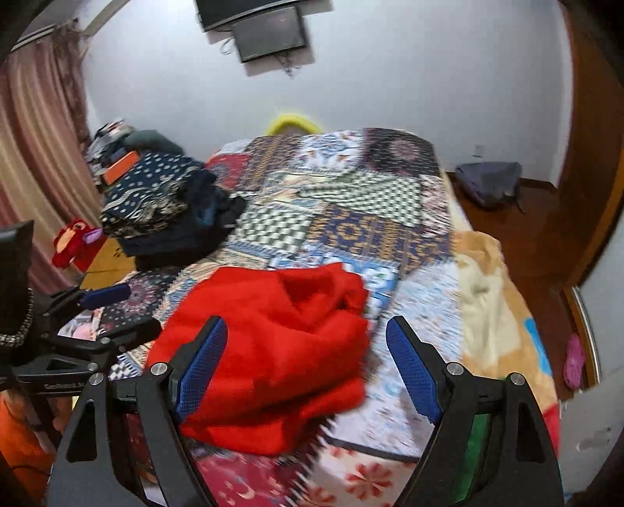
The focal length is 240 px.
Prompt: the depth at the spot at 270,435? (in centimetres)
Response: 15.0

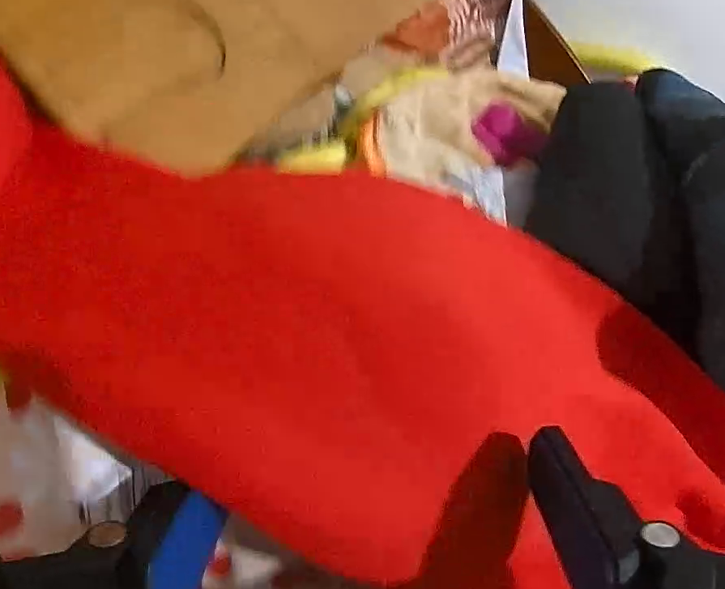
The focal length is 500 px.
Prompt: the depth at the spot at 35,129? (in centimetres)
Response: 18.4

